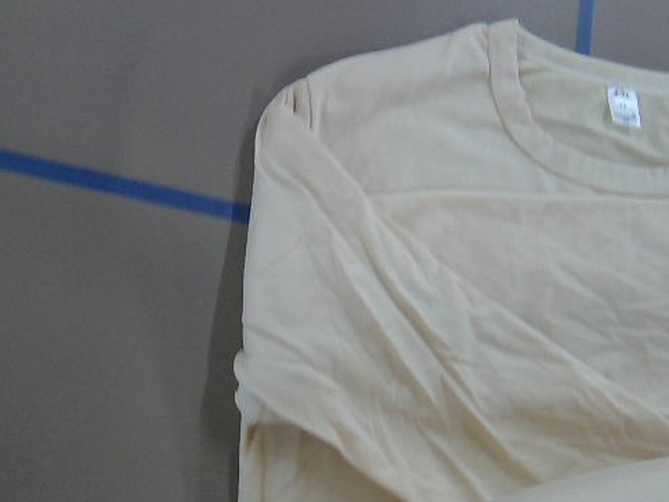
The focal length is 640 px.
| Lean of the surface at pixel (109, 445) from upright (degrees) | 90 deg |
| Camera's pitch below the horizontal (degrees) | 74 deg |
